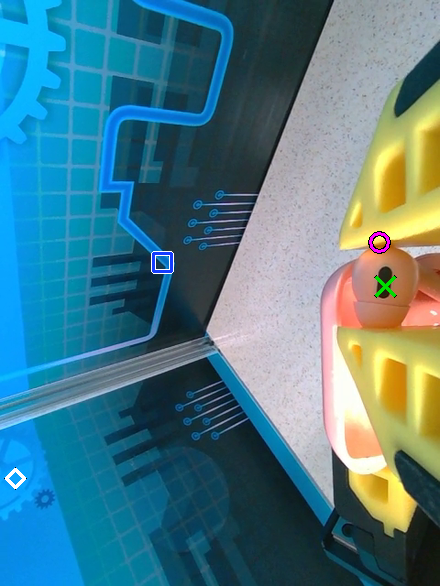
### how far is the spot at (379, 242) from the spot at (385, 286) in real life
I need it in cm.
1.2

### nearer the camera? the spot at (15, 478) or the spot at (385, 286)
spot at (385, 286)

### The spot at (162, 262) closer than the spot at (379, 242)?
No.

